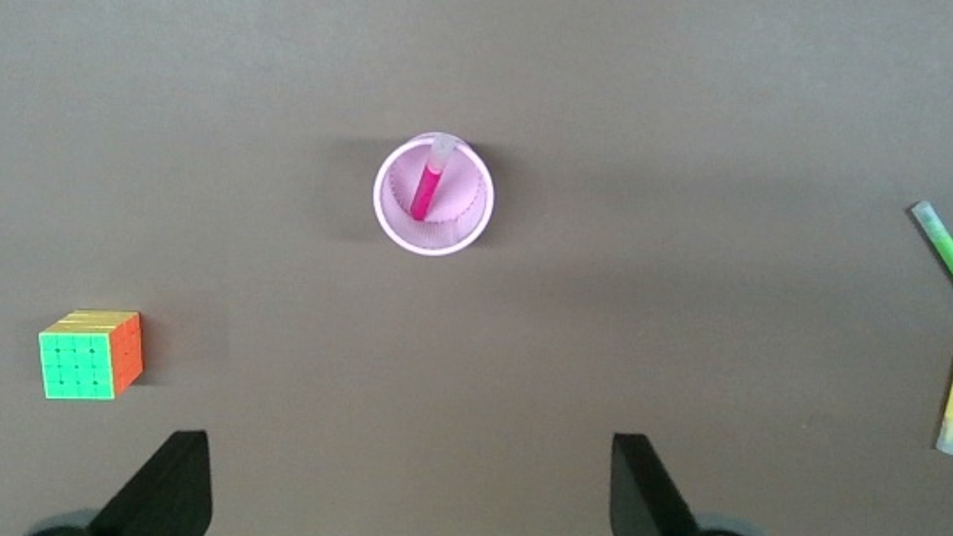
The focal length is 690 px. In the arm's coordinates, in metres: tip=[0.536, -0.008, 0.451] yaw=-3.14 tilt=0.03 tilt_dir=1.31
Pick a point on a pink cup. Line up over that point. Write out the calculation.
Pink cup: at (462, 200)
Going straight down, the gripper lands at: (446, 232)
Gap right in the picture ~ 0.013 m
Gap up in the picture ~ 0.022 m
Picture right, in the arm's axes = (cos(yaw), sin(yaw)) = (cos(-3.14), sin(-3.14)) = (-1.000, -0.002)
Picture up, in the arm's axes = (-sin(yaw), cos(yaw)) = (0.002, -1.000)
Move = gap right * picture right + gap up * picture up = 0.013 * (-1.000, -0.002) + 0.022 * (0.002, -1.000) = (-0.013, -0.022) m
Goal = tip + move = (0.536, -0.008) + (-0.013, -0.022) = (0.523, -0.030) m
Distance to move = sqrt((-0.013)**2 + (-0.022)**2) = 0.026 m
Lined up before moving (within 0.02 m)? 0.026 >= 0.02, so no
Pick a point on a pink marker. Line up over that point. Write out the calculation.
Pink marker: at (443, 145)
Going straight down, the gripper lands at: (446, 232)
Gap right in the picture ~ 0.000 m
Gap up in the picture ~ 0.072 m
Picture right, in the arm's axes = (cos(yaw), sin(yaw)) = (cos(-3.14), sin(-3.14)) = (-1.000, -0.002)
Picture up, in the arm's axes = (-sin(yaw), cos(yaw)) = (0.002, -1.000)
Move = gap right * picture right + gap up * picture up = 0.000 * (-1.000, -0.002) + 0.072 * (0.002, -1.000) = (0.000, -0.072) m
Goal = tip + move = (0.536, -0.008) + (0.000, -0.072) = (0.536, -0.080) m
Distance to move = sqrt(0.000**2 + (-0.072)**2) = 0.072 m
Lined up before moving (within 0.02 m)? 0.072 >= 0.02, so no
